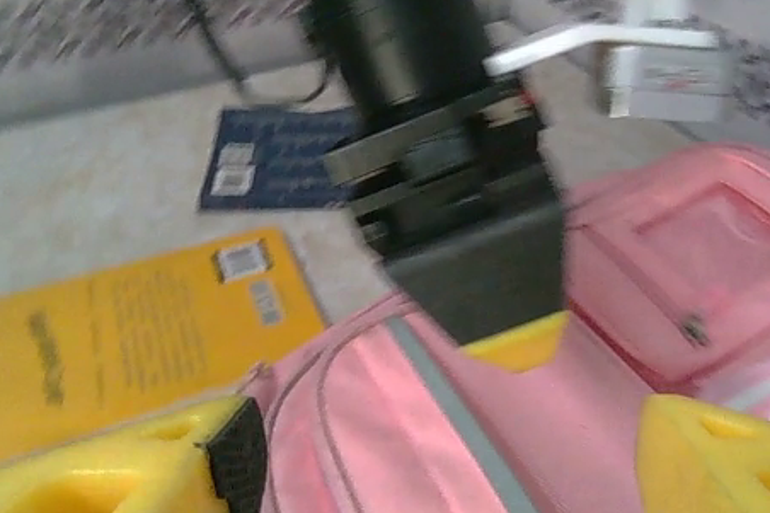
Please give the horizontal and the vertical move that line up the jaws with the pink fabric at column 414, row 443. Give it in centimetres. Left: 1.3 cm and down: 15.2 cm.
